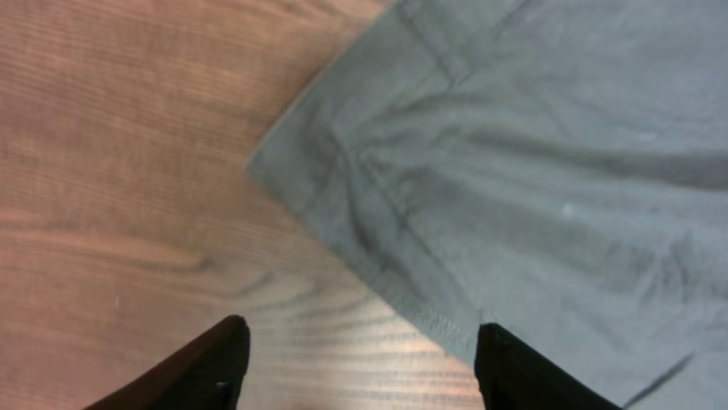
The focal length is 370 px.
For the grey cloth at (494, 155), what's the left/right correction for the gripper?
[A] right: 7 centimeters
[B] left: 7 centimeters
[A]
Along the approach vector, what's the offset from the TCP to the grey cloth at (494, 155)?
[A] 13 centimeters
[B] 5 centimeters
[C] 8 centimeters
[A]
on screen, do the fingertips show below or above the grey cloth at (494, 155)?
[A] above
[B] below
[B]
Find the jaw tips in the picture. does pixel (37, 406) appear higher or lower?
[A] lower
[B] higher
[A]
